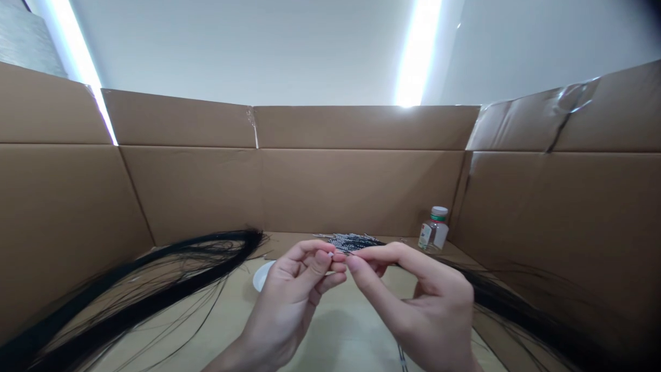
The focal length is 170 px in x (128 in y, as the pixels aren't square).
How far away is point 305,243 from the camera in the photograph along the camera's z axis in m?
0.19

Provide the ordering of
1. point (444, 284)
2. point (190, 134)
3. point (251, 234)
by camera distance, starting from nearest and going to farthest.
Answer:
1. point (444, 284)
2. point (190, 134)
3. point (251, 234)

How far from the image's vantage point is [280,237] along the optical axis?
0.66m

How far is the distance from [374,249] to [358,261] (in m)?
0.02

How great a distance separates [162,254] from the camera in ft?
1.73

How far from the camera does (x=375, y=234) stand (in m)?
0.71

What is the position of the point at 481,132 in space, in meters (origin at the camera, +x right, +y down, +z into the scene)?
(0.473, -0.226, 0.564)

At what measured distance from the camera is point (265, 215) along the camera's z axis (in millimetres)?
671

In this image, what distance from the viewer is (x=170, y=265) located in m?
0.47

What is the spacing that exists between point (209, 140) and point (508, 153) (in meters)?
0.89

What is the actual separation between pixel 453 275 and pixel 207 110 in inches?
28.30

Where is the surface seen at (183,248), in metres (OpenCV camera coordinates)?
(-0.502, 0.285, 0.553)

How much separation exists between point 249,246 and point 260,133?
528 millimetres

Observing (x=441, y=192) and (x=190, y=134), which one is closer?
(x=190, y=134)

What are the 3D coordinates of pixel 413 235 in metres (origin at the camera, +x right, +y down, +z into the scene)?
(0.329, 0.266, 0.715)

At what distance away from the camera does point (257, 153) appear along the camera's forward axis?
589 mm

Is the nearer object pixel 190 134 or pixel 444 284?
pixel 444 284

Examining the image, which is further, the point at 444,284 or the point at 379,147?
the point at 379,147

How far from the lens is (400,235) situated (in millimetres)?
715

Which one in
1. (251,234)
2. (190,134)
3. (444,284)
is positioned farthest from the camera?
(251,234)

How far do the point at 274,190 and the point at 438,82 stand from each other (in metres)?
0.85

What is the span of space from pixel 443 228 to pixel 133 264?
3.193 feet

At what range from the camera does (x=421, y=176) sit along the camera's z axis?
0.65 m
